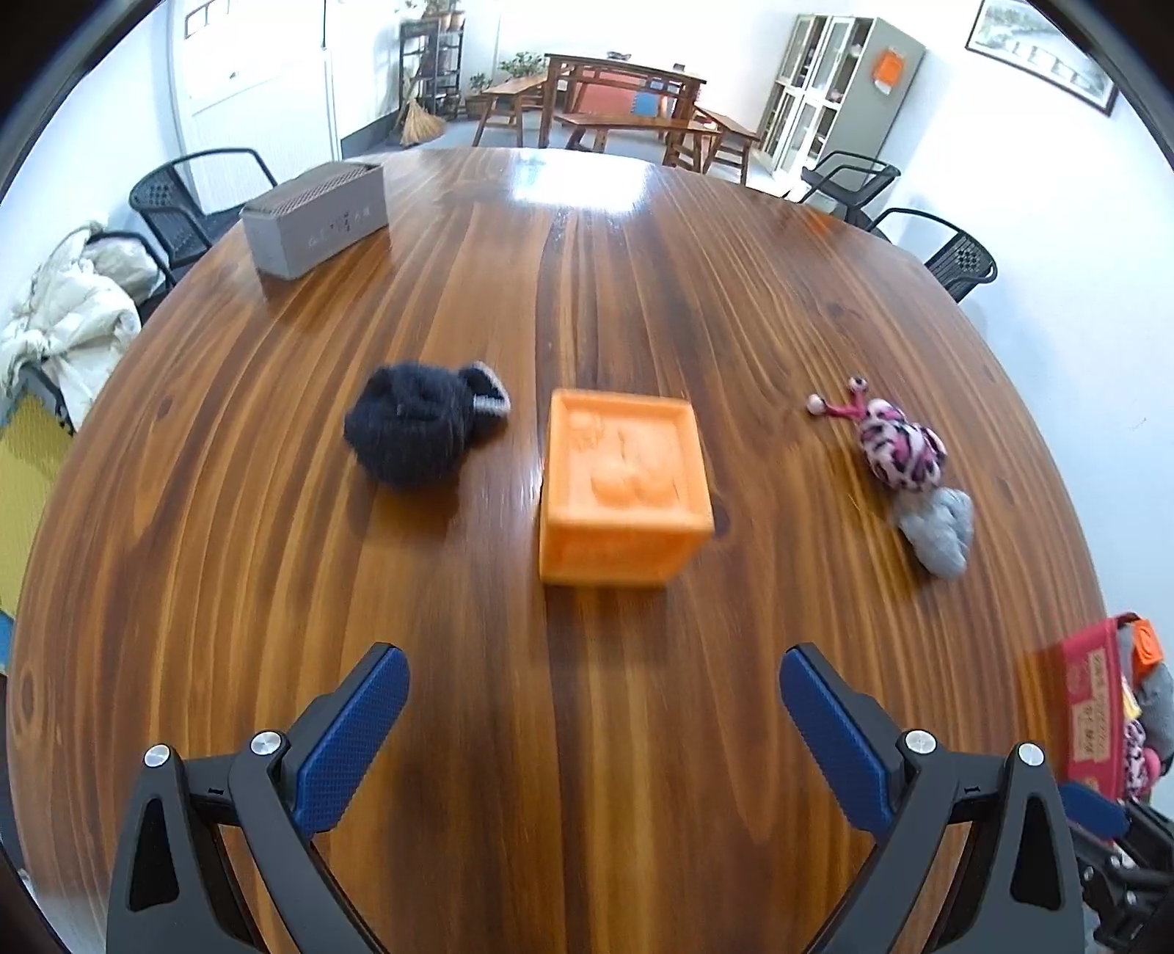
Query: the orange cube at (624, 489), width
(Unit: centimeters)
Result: 5.5 centimeters, roughly.
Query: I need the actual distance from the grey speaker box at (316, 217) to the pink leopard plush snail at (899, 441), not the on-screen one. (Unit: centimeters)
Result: roughly 41.6 centimeters
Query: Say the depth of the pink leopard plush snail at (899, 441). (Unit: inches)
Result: 8.2 inches from the camera.
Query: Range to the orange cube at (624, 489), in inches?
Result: 5.7 inches, roughly.
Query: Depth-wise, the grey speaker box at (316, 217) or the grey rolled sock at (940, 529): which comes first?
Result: The grey rolled sock is closest.
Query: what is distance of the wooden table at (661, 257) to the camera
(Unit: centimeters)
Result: Somewhere near 31.8 centimeters.
